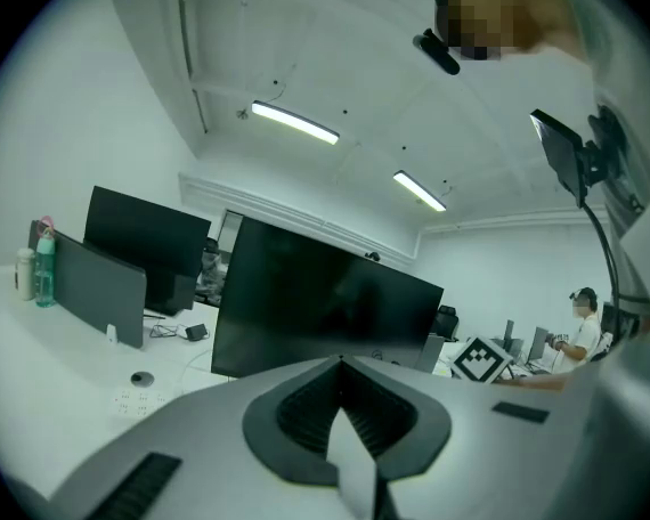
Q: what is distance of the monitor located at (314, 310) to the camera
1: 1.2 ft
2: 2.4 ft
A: 1
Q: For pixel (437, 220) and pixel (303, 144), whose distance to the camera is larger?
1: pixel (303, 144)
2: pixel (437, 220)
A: 2
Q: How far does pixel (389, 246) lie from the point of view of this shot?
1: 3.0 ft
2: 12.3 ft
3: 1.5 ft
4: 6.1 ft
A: 2
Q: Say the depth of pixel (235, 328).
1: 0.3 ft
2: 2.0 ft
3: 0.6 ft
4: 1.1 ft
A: 4
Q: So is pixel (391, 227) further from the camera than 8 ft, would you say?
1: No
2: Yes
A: 2
